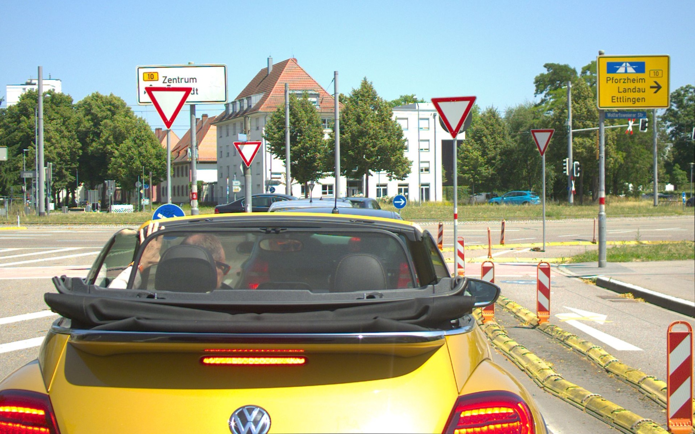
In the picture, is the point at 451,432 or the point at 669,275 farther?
the point at 669,275

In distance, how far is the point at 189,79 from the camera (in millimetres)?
25447

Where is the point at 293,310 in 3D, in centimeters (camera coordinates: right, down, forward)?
(-19, 36, 455)

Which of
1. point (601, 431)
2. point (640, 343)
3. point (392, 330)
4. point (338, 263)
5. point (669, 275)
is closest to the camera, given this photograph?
point (392, 330)

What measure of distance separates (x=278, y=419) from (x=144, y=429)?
0.36m

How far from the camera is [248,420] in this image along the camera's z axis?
3368mm

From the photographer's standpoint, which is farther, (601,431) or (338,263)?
(601,431)

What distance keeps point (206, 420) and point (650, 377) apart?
7.43m

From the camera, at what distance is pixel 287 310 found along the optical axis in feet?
12.6

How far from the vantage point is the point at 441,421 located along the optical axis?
341cm

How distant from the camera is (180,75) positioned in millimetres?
25413

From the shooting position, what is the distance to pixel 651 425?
760 cm

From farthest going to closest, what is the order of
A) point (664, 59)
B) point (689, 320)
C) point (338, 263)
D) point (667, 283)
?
point (664, 59), point (667, 283), point (689, 320), point (338, 263)

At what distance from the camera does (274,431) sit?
334 centimetres

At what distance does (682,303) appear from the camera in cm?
1725

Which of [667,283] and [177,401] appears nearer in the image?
[177,401]

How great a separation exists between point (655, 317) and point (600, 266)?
1035 centimetres

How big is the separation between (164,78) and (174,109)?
13.9ft

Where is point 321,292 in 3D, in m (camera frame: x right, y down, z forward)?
(-0.09, 0.30, 4.65)

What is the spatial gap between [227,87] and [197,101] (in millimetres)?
4211

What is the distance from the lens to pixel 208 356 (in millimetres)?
3584

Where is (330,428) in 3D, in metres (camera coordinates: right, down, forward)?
(-0.04, 0.58, 3.34)

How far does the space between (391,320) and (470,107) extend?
17957 mm
